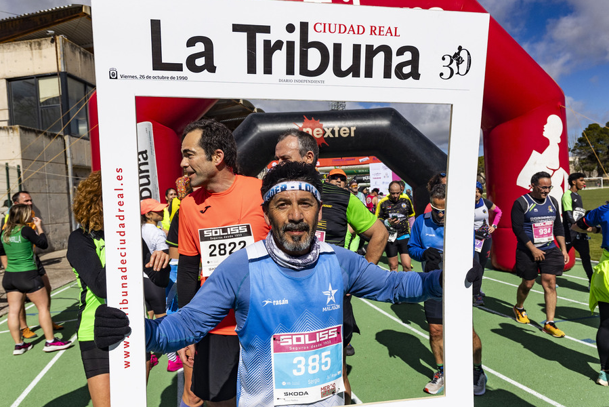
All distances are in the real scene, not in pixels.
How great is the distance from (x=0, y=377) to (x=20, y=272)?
1.23 meters

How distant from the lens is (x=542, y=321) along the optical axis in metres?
5.55

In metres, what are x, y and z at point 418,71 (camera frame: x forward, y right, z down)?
(1.40, 0.40, -0.46)

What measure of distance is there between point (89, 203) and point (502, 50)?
6.79m

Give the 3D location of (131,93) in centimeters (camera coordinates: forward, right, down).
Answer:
(121, -53, -33)

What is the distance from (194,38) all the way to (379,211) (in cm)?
757

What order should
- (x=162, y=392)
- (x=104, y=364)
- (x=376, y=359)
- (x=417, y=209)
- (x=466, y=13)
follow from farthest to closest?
(x=417, y=209)
(x=376, y=359)
(x=162, y=392)
(x=104, y=364)
(x=466, y=13)

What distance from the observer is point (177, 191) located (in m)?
6.31

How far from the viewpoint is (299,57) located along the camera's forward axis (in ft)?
4.30

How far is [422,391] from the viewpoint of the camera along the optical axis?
357 centimetres

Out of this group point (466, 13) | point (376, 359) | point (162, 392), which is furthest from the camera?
point (376, 359)

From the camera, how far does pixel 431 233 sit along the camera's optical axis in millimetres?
3745

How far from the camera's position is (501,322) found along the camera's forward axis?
5603 millimetres

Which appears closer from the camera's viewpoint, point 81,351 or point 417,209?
point 81,351

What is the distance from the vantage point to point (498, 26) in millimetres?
6720

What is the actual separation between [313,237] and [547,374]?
12.6ft

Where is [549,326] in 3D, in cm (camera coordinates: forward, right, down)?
(506, 321, 162)

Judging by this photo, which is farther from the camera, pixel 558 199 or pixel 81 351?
pixel 558 199

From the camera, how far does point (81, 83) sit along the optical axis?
16.2 metres

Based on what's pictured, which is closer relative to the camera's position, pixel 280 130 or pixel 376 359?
pixel 376 359

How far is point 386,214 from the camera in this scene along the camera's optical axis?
27.7 feet

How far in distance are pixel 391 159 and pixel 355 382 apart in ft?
17.2

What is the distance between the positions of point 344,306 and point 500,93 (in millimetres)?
6491
